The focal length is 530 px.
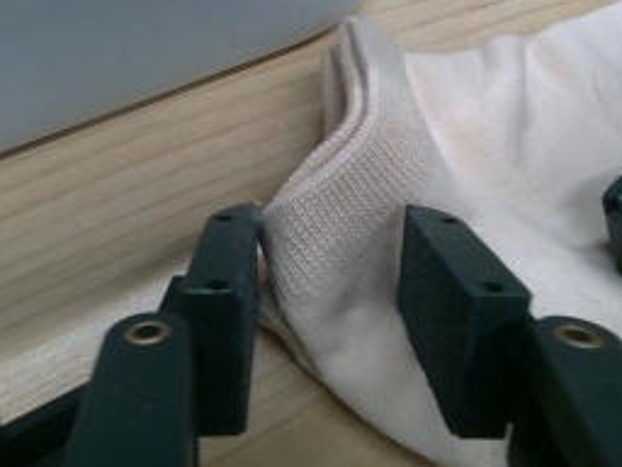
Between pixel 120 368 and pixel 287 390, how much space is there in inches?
1.93

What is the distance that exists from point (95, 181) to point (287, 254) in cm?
5.4

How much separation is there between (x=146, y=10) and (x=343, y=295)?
0.218ft

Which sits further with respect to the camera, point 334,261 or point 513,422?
point 334,261

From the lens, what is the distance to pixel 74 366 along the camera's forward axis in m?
0.100

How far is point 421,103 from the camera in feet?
0.398

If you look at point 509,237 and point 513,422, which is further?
point 509,237

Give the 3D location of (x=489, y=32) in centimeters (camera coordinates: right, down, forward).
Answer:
(5.2, -5.8, 15.5)

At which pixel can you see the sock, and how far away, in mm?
(516, 134), 125 mm

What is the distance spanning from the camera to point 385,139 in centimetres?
9.3

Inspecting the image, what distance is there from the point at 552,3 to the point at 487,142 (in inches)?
2.89

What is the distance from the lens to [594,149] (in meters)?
0.128

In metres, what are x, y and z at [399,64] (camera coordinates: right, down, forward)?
(0.017, -0.033, 0.104)

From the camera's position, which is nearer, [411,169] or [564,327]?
[564,327]

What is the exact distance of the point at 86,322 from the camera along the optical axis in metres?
0.104

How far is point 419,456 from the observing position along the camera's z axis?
96 mm

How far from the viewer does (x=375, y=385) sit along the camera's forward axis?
9.3 centimetres

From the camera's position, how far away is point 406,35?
5.89 inches
